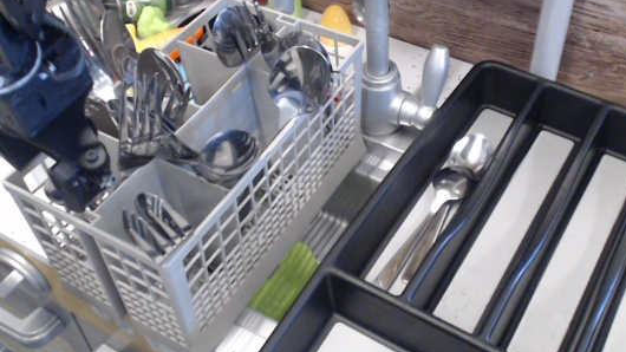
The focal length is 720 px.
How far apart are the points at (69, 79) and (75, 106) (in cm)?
1.7
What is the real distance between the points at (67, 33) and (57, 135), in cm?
5.3
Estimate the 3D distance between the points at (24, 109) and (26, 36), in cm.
4.5
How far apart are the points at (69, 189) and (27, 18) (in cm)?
10.1
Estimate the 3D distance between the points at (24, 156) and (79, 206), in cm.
5.5
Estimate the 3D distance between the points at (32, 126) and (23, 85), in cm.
3.5
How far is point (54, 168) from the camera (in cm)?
37.3
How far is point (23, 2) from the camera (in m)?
0.313
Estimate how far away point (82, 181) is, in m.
0.383
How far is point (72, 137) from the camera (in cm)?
36.7
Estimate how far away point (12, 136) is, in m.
0.367
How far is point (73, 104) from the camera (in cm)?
37.8
